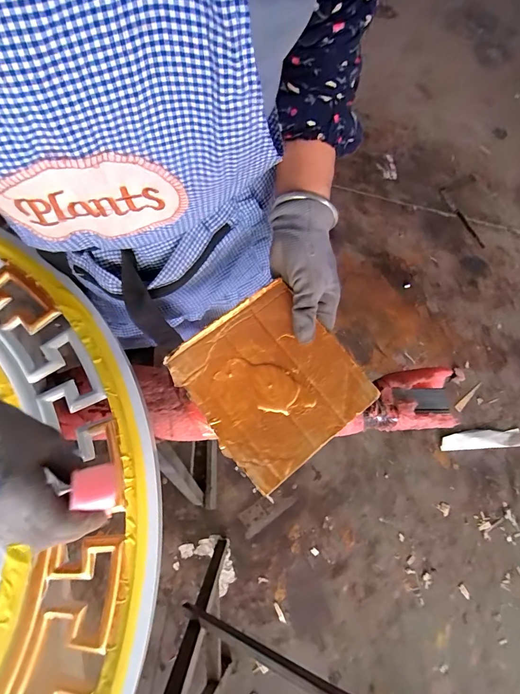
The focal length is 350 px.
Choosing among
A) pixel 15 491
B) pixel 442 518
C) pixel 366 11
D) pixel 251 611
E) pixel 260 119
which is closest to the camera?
pixel 260 119

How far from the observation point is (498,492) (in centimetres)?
129.1

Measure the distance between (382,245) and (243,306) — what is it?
54.30 inches

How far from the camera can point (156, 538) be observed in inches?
13.52

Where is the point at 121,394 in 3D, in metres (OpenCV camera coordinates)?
(-0.151, 0.052, 0.380)

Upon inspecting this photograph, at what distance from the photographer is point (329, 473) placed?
1222 mm

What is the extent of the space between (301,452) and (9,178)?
29.6 centimetres

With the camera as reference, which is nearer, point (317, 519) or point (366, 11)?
point (366, 11)

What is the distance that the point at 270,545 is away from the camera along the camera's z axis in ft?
3.71

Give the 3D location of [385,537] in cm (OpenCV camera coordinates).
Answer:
(42.3, 64.2, 118.4)

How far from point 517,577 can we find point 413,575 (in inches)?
16.12

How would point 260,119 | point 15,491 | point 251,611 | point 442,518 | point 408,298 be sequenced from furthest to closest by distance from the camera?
point 408,298
point 442,518
point 251,611
point 15,491
point 260,119

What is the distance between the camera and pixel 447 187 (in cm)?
166.3

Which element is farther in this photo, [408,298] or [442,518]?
[408,298]

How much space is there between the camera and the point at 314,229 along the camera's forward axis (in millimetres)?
334

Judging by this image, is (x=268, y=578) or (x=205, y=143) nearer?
(x=205, y=143)

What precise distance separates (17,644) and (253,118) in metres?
0.47

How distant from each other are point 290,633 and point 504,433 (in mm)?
1042

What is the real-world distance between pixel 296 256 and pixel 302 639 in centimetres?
119.6

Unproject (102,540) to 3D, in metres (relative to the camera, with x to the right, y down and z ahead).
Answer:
(-0.154, 0.189, 0.343)

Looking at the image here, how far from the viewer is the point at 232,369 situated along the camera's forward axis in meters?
0.35

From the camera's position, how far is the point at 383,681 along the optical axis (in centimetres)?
106.0

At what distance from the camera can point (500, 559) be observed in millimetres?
1251
